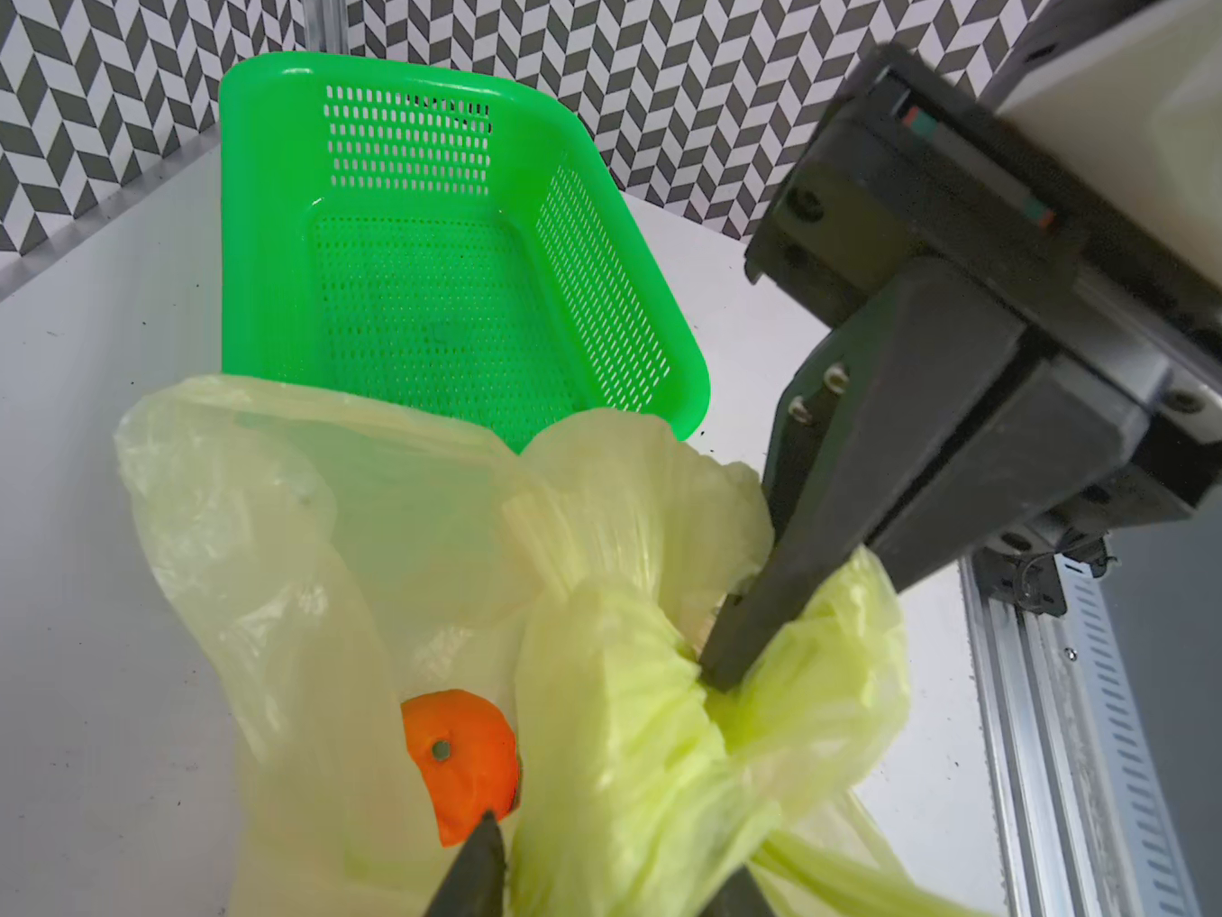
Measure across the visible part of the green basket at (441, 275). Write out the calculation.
True size ~ 26.6 cm
Edge pixels: (223, 218), (669, 289)
Size in pixels = sqrt((669 - 223)**2 + (289 - 218)**2) = 452 px
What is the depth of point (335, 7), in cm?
62.2
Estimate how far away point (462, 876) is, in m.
0.076
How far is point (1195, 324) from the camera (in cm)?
9.5
